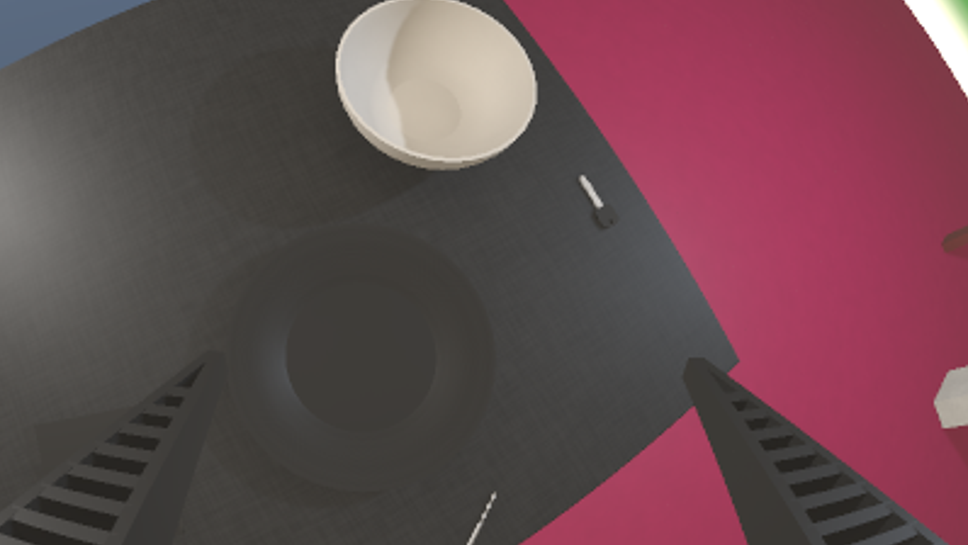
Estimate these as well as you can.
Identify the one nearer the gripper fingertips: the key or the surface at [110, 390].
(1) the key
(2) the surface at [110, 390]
2

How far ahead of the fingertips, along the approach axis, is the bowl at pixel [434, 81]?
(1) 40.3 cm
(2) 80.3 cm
1

